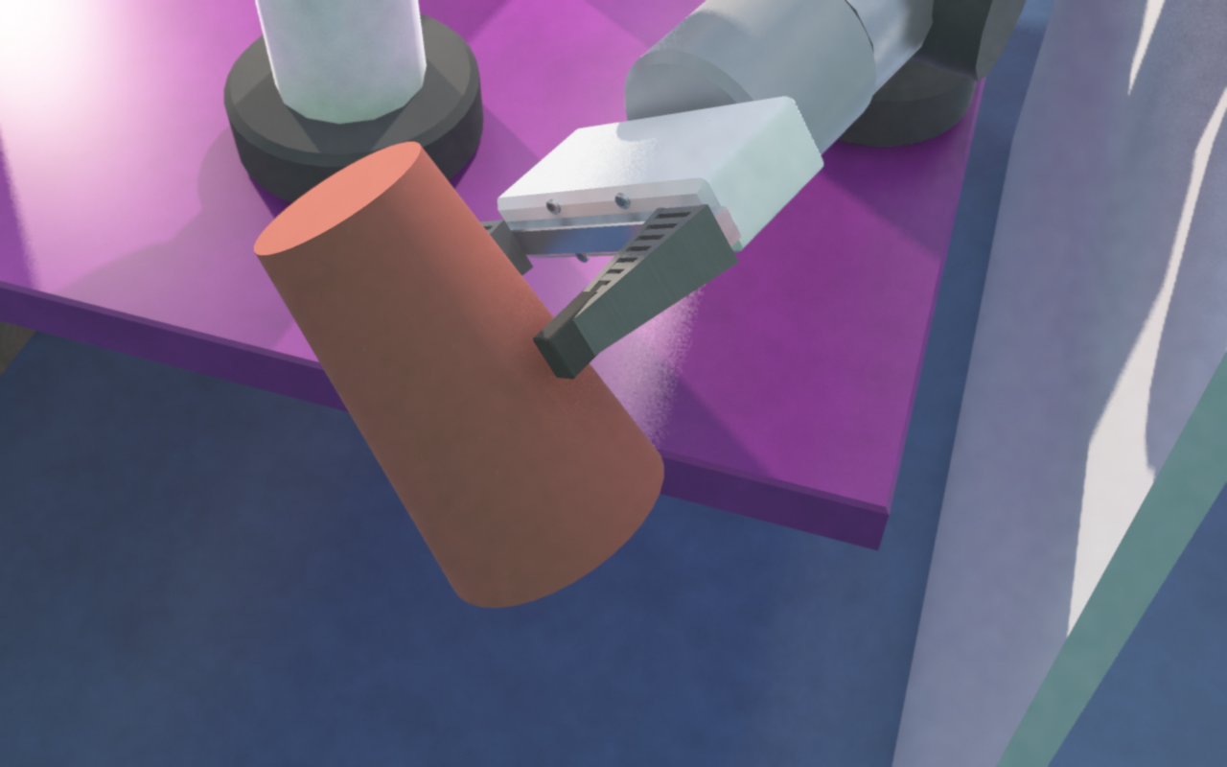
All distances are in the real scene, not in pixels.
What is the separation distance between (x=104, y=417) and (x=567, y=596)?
1.802 feet

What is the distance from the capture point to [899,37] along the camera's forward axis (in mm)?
439

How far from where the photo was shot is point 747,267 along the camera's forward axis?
59.5cm

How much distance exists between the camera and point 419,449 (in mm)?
348

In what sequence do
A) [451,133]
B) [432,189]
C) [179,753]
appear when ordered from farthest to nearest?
[179,753] → [451,133] → [432,189]

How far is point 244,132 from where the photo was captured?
23.71 inches

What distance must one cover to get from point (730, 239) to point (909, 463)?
1.093 m

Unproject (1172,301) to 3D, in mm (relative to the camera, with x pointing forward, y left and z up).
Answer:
(480, -201, 30)

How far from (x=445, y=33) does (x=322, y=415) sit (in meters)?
0.855

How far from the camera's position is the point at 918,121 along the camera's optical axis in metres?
0.632

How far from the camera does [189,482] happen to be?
1.386 m

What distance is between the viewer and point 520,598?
1.200ft

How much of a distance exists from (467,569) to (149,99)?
1.328 feet

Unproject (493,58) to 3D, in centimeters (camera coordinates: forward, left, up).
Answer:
(68.8, 6.2, 16.7)

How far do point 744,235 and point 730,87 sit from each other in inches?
2.18

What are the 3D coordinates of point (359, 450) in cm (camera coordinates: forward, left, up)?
(141.3, 26.9, -7.1)

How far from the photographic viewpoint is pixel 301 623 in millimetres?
1283

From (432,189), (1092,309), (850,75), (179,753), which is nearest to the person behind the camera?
(432,189)

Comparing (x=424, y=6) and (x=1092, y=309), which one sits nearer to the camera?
(x=1092, y=309)

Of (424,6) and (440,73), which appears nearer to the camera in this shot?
(440,73)

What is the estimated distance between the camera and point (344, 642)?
127.0 centimetres

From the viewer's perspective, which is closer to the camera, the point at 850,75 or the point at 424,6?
the point at 850,75

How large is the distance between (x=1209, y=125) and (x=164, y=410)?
3.913ft
